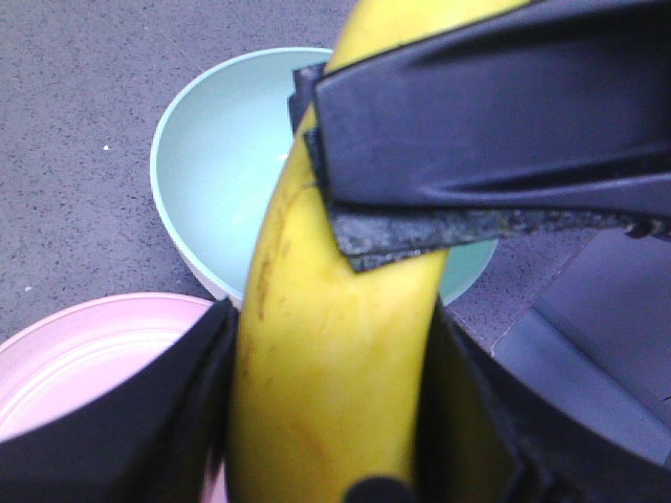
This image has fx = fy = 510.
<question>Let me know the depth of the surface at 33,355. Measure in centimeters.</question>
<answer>27.9 cm</answer>
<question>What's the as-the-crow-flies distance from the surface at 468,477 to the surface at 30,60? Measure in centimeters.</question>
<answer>45.8 cm</answer>
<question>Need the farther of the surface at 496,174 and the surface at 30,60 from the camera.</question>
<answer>The surface at 30,60</answer>
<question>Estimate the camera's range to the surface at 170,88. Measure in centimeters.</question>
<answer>42.4 cm</answer>
